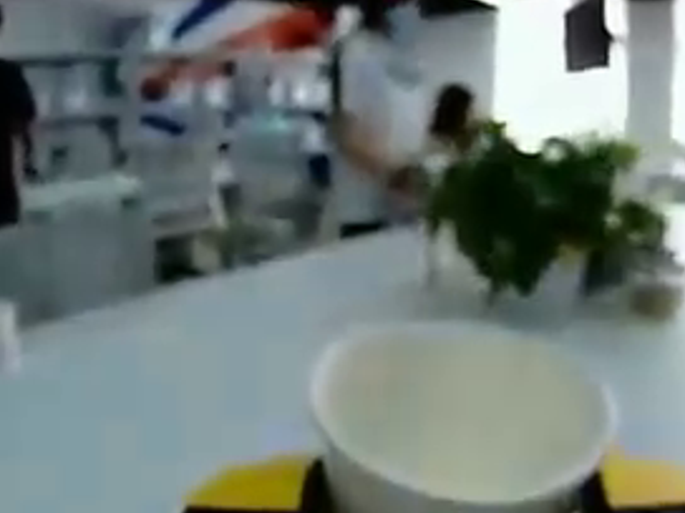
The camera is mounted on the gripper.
viewer distance to the point at 283,59:
18 feet
foreground pick, the point at 381,494 vs the point at 351,79:
the point at 381,494
closer: the point at 154,172 or the point at 447,23:
the point at 154,172
the point at 366,109 camera range:
5 feet
the point at 509,28 distance to camera:
18 feet
